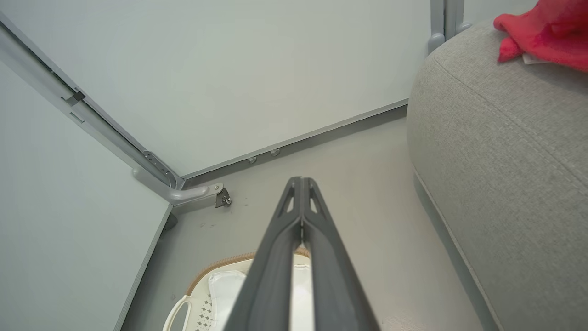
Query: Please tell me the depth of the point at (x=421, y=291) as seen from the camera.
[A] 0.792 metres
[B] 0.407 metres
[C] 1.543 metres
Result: B
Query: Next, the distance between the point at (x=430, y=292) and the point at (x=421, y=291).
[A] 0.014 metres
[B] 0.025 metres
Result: A
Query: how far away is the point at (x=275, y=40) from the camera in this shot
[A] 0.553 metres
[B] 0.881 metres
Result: A
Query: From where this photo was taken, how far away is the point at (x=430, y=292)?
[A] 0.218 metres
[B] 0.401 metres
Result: B
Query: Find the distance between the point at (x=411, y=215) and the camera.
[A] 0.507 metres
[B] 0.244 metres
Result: A
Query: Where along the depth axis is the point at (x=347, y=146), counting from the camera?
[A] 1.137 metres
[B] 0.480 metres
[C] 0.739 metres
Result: C
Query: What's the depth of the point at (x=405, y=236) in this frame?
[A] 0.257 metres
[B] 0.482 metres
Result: B
